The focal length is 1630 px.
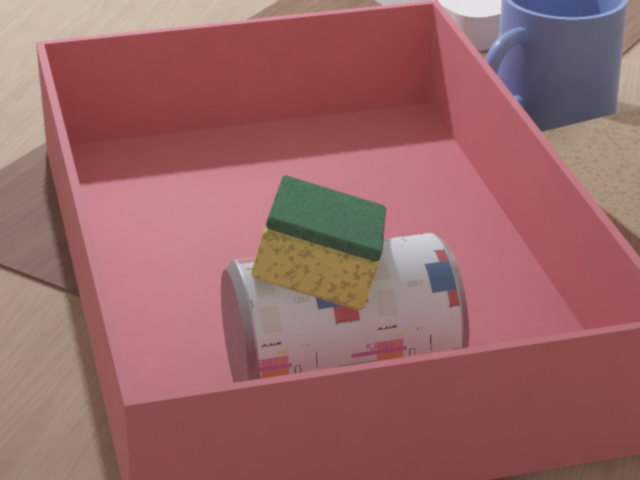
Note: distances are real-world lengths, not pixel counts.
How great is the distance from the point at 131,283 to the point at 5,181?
150mm

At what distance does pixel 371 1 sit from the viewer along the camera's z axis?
4.090 ft

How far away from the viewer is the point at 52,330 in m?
0.877

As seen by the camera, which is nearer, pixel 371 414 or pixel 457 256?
pixel 371 414

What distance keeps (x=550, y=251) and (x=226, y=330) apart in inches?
7.74

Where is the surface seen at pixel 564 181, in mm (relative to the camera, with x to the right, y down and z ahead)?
(130, -31, 866)

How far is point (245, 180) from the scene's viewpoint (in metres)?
1.005

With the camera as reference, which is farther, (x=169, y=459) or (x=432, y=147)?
(x=432, y=147)

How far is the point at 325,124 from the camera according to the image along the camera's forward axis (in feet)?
3.503

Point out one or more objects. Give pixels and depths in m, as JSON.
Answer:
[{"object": "mug", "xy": [561, 58], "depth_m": 1.025}]

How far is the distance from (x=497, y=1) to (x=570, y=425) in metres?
0.547

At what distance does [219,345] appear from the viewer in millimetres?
855

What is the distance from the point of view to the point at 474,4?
123.4 cm

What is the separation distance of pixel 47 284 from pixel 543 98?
1.122ft

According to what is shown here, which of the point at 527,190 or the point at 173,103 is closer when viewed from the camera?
the point at 527,190

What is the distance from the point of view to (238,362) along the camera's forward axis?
2.607 ft

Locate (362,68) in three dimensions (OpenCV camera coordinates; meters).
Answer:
(0.028, -0.112, 1.068)

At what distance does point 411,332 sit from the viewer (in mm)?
779
